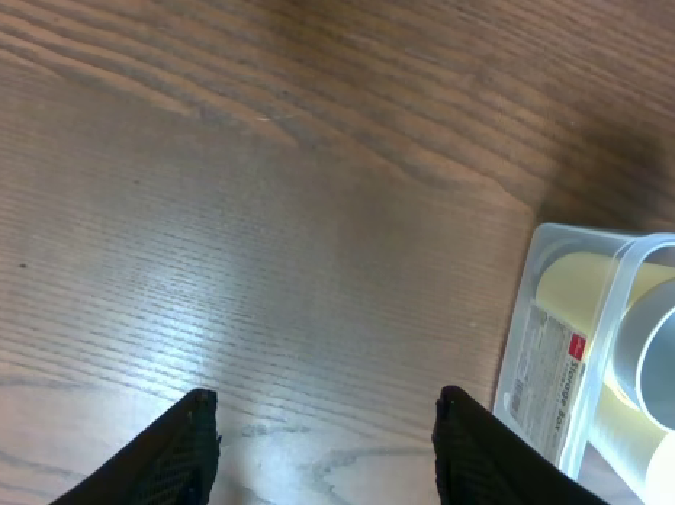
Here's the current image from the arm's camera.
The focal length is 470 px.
camera to the container at (562, 340) distance pls
About 10.1 in

Left or right: where is the container at (562, 340) relative to the jaws?
Right

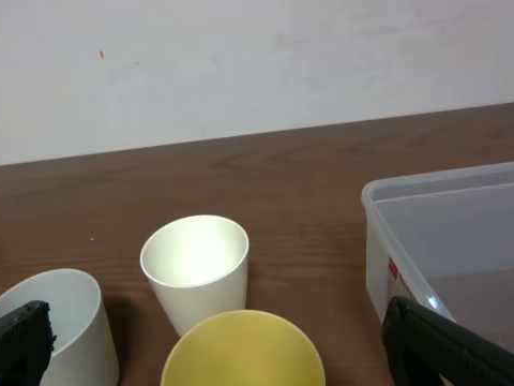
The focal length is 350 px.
camera to the cup at (194, 253) distance pls
About 11.6 in

Left or right: where is the cup at (194, 253) relative to the jaws?
Left

